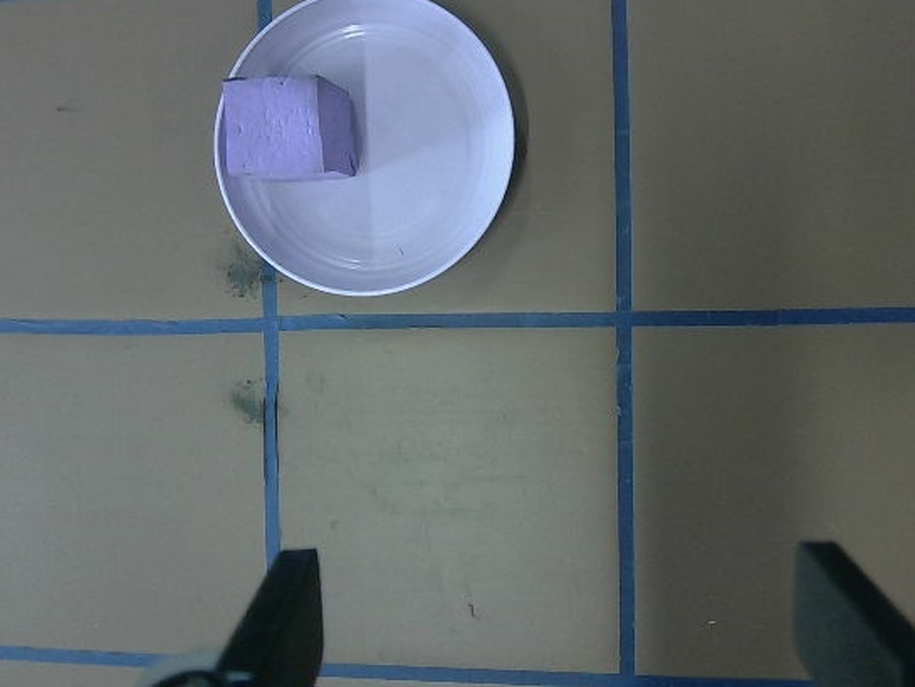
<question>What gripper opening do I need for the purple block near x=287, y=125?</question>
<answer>Approximately 78 millimeters.</answer>
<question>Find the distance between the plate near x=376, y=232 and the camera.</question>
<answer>Approximately 521 millimeters.</answer>
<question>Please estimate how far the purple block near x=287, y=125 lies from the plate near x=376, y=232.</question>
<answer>Approximately 94 millimeters.</answer>
